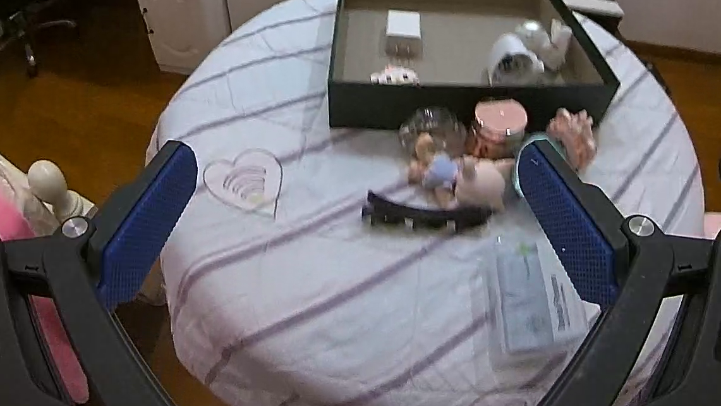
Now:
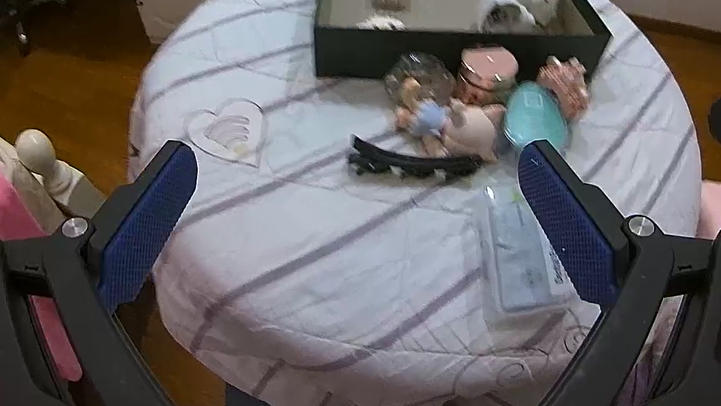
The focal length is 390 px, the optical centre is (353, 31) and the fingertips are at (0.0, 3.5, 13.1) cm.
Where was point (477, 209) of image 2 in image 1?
[486, 258]
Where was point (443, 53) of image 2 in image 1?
[456, 106]
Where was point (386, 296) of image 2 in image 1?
[398, 341]
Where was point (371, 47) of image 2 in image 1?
[385, 100]
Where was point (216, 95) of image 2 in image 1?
[233, 144]
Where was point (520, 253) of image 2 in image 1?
[525, 300]
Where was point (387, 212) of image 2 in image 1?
[399, 262]
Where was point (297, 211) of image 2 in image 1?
[314, 261]
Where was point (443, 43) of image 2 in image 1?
[456, 97]
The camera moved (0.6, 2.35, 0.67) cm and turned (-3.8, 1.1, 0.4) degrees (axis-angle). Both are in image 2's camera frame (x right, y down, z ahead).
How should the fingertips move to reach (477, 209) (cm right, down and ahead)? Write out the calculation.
Match in image 1: (486, 258)
Lens distortion: too large to triangulate
Estimated depth ≈ 23.6 cm
Right of the camera ≈ 8.4 cm
Down from the camera ≈ 12.1 cm
Offset = (right, down, depth) − fingertips = (8.4, 12.1, 23.6) − (0.0, 3.5, 13.1) = (8.4, 8.6, 10.5) cm
Would closing now pinch that exact spot? no
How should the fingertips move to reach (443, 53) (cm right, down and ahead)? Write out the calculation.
Match in image 1: (456, 106)
Lens distortion: too large to triangulate
Estimated depth ≈ 31.6 cm
Right of the camera = (x − centre x) × depth / focal length = (443 − 353) × 31.6 / 390 = 7.3 cm
Down from the camera = (y − centre y) × depth / focal length = (53 − 31) × 31.6 / 390 = 1.8 cm
Offset = (right, down, depth) − fingertips = (7.3, 1.8, 31.6) − (0.0, 3.5, 13.1) = (7.3, -1.7, 18.5) cm
Would closing now pinch that exact spot? no
